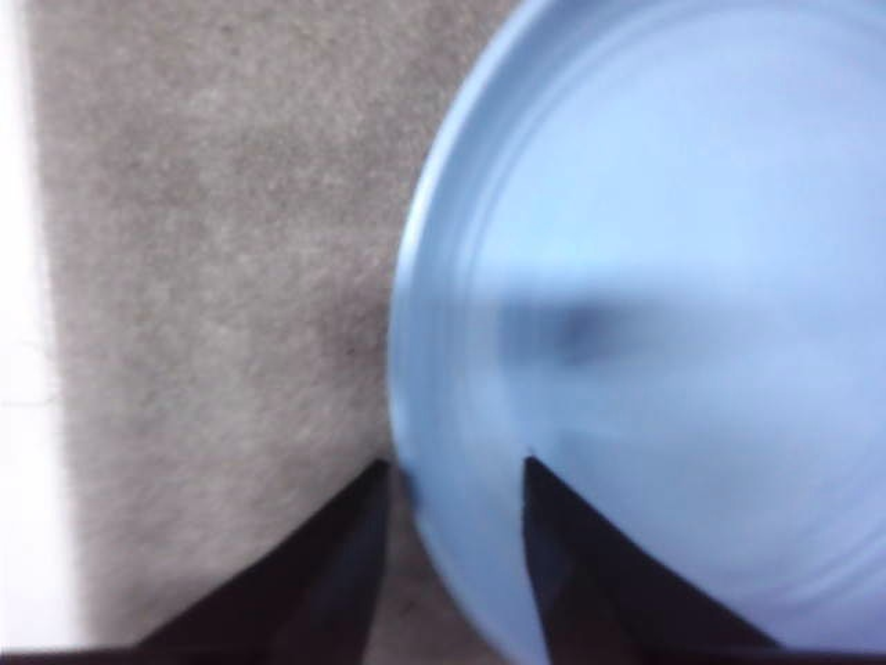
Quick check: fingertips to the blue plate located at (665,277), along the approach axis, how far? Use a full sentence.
Measured along the approach axis, the fingertips are short of the blue plate located at (665,277) by 4.0 centimetres.
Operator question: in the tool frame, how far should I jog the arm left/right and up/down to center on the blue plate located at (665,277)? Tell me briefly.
It's 5.0 centimetres to the right and 3.0 centimetres up.
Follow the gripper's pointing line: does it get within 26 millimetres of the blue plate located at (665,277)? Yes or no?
no
